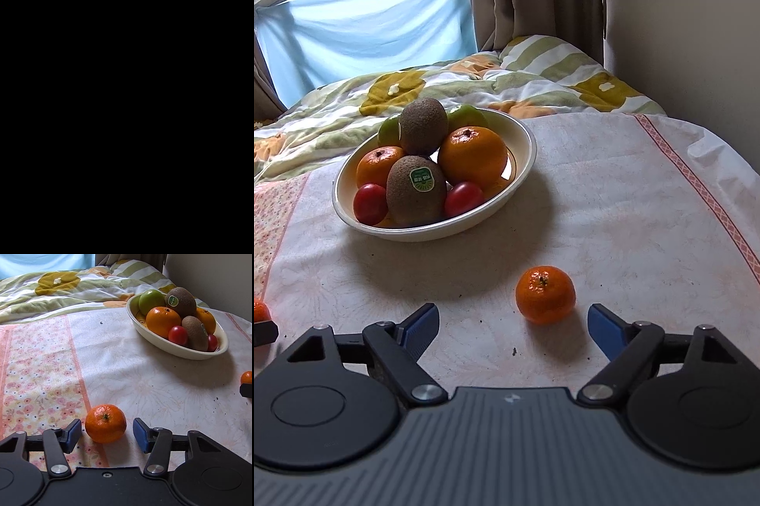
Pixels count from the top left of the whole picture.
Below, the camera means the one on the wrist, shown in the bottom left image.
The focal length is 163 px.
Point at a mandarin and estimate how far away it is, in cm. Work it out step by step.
Pixel: (105, 423)
Edges: (84, 426), (126, 421)
Span in pixels = sqrt((126 - 84)^2 + (426 - 421)^2) = 42 px
Actual span: about 3.9 cm
Distance = focal length * actual span / span in pixels = 163 * 3.9 / 42 = 15.1 cm
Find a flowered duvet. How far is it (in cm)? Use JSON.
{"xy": [27, 291], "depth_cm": 72.8}
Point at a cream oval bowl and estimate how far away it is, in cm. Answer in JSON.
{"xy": [197, 356], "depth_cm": 20.3}
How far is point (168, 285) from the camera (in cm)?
84.3
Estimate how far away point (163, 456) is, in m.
0.071
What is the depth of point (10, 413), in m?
0.170
